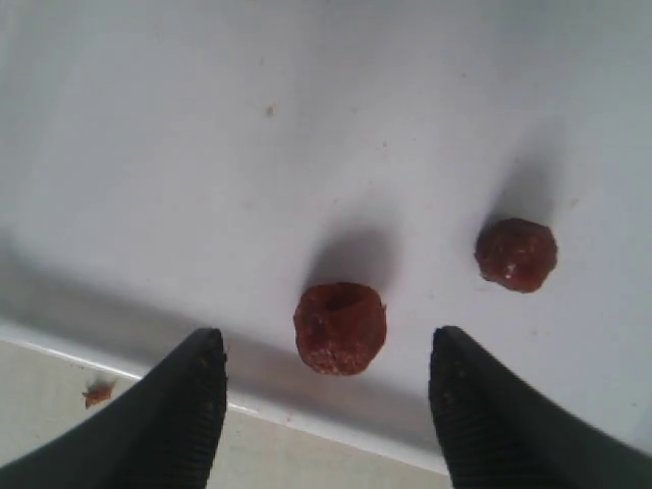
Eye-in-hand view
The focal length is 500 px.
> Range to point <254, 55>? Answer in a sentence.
Point <254, 55> lies at roughly 15.2 centimeters from the camera.
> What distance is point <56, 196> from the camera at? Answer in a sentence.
Point <56, 196> sits 15.1 centimeters from the camera.
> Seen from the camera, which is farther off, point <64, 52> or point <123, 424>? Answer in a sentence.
Between point <64, 52> and point <123, 424>, the greater distance from the camera belongs to point <64, 52>.
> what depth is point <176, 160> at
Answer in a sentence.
From the viewpoint of this photo, point <176, 160> is 15.4 centimeters away.
